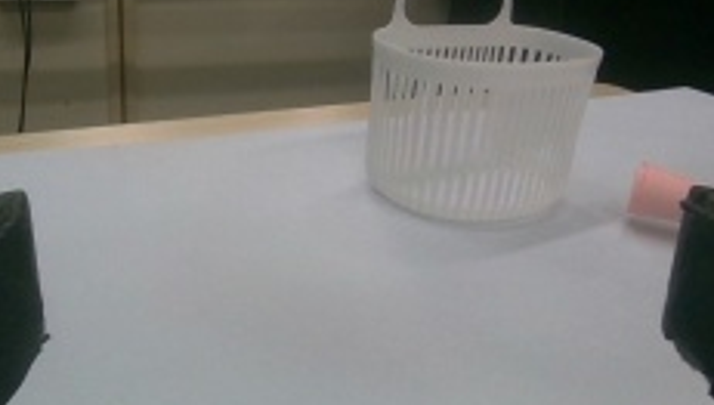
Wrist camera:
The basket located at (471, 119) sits 35.5 cm from the camera.
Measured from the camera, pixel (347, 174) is 43.0 cm away.
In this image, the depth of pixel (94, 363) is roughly 24.8 cm.
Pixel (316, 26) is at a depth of 167.1 cm.
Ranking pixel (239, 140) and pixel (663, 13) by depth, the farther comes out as pixel (663, 13).
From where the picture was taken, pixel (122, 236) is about 33.2 cm away.
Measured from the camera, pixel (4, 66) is 132.4 cm away.
